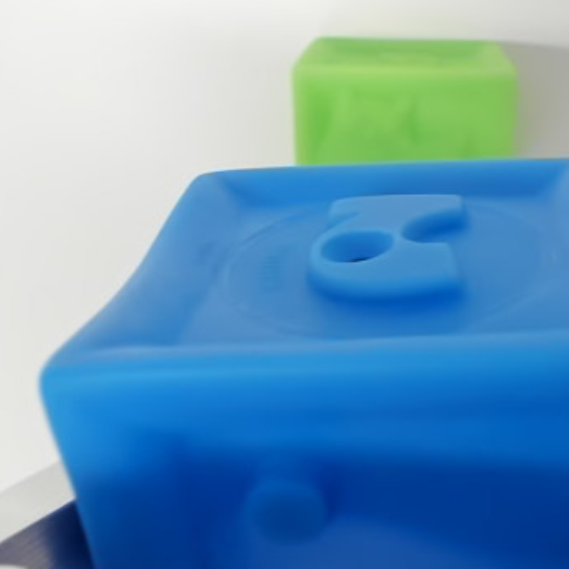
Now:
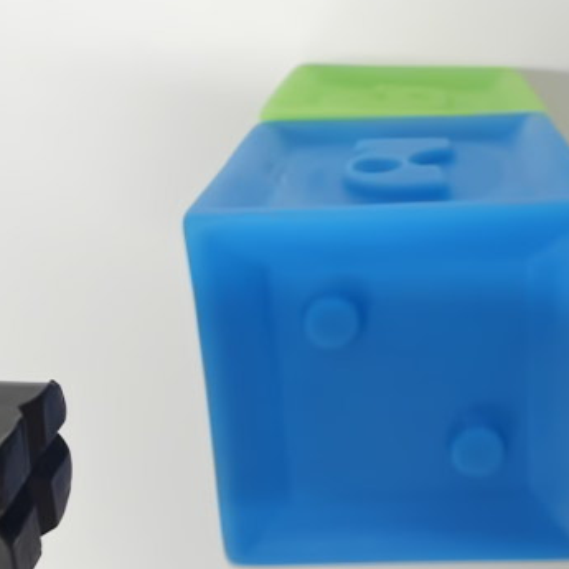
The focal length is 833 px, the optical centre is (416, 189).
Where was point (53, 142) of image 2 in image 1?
[114, 103]
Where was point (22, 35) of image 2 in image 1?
[89, 14]
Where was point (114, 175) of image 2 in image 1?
[164, 131]
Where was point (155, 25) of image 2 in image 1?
[199, 6]
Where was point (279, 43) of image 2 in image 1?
[300, 21]
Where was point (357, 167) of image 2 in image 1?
moved
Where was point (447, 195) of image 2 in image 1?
moved
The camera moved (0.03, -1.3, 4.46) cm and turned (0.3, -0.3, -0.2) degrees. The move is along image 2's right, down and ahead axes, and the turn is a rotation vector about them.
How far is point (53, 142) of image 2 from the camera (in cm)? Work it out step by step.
Same point in image 1: (114, 103)
Lens distortion: small
With the camera's turn undone = (114, 103) rotated by (-0.3, 0.3, 0.2) degrees = (119, 107)
Shift in x = 119 - 53 = 66 px
Pixels from centre = 119 - 416 = -297 px
Depth = (focal length · move right - pixels from centre · move ahead) / shift = (833 · 0.03 - (-297) · 4.46) / 66 = (24.99 - (-1324.62)) / 66 = 1349.61 / 66 = 20.4 cm
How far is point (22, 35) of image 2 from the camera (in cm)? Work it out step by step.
Same point in image 1: (89, 14)
Lens distortion: small
With the camera's turn undone = (89, 14) rotated by (-0.3, 0.3, 0.2) degrees = (95, 18)
Shift in x = 95 - 22 = 73 px
Pixels from centre = 95 - 416 = -321 px
Depth = (focal length · move right - pixels from centre · move ahead) / shift = (833 · 0.03 - (-321) · 4.46) / 73 = (24.99 - (-1431.66)) / 73 = 1456.65 / 73 = 20.0 cm
